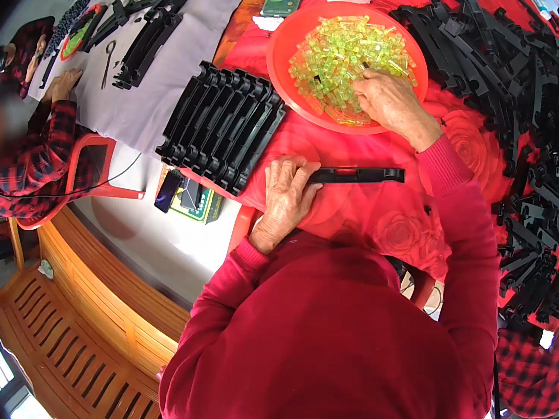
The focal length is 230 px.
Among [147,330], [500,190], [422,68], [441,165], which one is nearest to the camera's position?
[441,165]

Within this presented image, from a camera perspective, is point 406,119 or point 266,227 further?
point 266,227

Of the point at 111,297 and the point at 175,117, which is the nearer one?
the point at 175,117

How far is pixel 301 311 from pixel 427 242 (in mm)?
299

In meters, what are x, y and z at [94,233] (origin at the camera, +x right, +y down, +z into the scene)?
(-1.252, 0.147, 1.161)

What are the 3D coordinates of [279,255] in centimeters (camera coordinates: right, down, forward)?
(-0.1, 8.5, 42.0)

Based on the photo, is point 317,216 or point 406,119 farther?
point 317,216

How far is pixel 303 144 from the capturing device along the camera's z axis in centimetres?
37.6

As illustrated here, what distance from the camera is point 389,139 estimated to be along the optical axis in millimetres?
350

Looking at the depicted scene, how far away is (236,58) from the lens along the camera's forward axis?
35.9 centimetres

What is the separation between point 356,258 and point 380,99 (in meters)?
0.24

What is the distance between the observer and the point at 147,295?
89.9 centimetres

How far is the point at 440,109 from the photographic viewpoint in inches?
12.87

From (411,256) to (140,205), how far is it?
121.7 centimetres

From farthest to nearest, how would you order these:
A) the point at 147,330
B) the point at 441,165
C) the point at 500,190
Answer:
the point at 147,330 → the point at 500,190 → the point at 441,165

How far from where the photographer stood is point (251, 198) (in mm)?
398

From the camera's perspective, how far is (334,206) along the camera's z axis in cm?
38.2

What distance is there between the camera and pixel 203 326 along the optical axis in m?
0.27

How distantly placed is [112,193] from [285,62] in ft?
4.30

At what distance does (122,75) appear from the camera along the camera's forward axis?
14.33 inches

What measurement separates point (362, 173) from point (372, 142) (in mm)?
56

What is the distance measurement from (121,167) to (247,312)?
123.7 cm

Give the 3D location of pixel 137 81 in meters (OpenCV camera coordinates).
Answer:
(-0.332, -0.289, 0.387)
